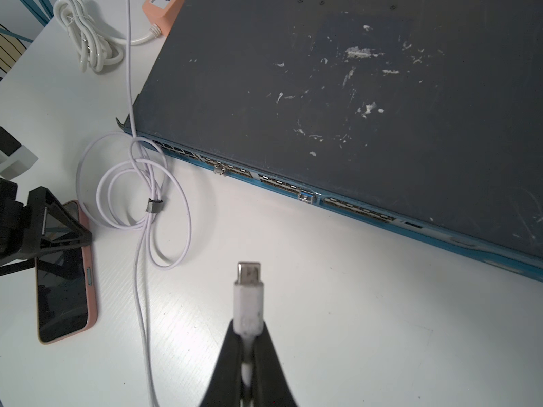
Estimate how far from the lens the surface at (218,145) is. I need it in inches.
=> 8.8
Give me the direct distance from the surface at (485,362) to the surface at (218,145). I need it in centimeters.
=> 27.8
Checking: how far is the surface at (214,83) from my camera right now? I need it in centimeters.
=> 24.1
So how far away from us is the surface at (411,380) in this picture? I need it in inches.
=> 7.9
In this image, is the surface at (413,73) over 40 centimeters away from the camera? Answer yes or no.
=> No.
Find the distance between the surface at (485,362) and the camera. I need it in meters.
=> 0.199
